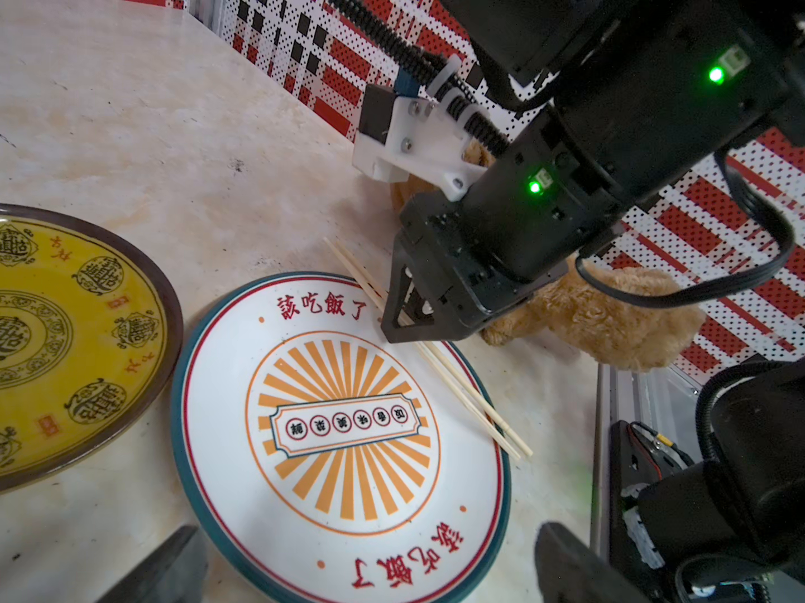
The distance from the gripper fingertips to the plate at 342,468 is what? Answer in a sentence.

Measured from the fingertips, the plate at 342,468 is 11.4 centimetres away.

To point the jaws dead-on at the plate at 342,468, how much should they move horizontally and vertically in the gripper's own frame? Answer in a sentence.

The sideways and vertical offset from the gripper's axis to the plate at 342,468 is 1.4 centimetres left and 6.8 centimetres down.

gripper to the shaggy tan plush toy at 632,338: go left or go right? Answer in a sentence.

To reach the shaggy tan plush toy at 632,338, the hand has to go right.

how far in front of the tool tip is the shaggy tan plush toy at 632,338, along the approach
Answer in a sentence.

Measured along the approach axis, the fingertips are short of the shaggy tan plush toy at 632,338 by 16.8 centimetres.

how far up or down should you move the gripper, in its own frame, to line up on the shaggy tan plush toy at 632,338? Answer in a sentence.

In the end effector's frame, the vertical correction needed to align with the shaggy tan plush toy at 632,338 is 3.4 centimetres down.

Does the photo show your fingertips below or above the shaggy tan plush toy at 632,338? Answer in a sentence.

The fingertips appear below the shaggy tan plush toy at 632,338 in the photo.

